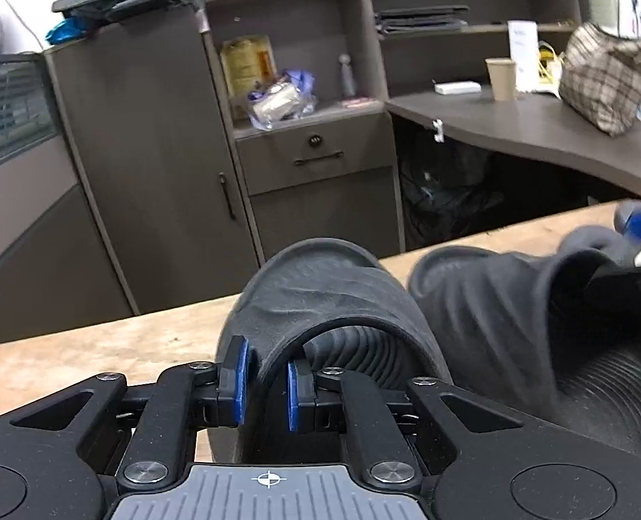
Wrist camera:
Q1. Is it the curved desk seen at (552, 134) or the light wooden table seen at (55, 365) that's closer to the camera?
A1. the light wooden table

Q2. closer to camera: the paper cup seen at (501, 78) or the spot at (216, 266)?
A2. the paper cup seen at (501, 78)

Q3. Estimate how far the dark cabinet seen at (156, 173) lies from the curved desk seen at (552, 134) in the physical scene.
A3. approximately 88.5 centimeters

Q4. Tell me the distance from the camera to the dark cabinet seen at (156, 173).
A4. approximately 98.7 centimeters

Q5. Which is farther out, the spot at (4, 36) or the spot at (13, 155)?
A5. the spot at (4, 36)

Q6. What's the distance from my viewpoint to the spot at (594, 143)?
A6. approximately 52.9 centimeters

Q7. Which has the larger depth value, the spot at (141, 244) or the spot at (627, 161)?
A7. the spot at (141, 244)

